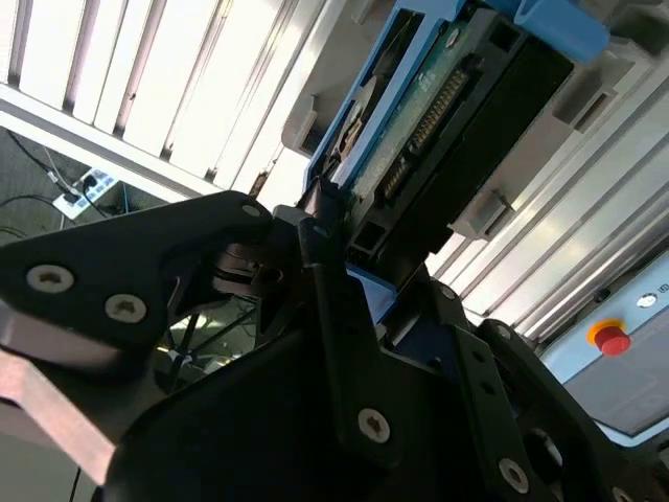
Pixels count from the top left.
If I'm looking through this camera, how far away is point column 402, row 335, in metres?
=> ~0.125 metres
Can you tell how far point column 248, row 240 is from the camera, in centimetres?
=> ~10.5 centimetres
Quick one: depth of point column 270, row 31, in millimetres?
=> ~302 millimetres
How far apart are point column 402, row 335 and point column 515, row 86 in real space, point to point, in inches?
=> ~2.9 inches
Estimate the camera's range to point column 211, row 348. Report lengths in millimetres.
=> ~1617 millimetres
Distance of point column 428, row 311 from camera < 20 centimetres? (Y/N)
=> Y
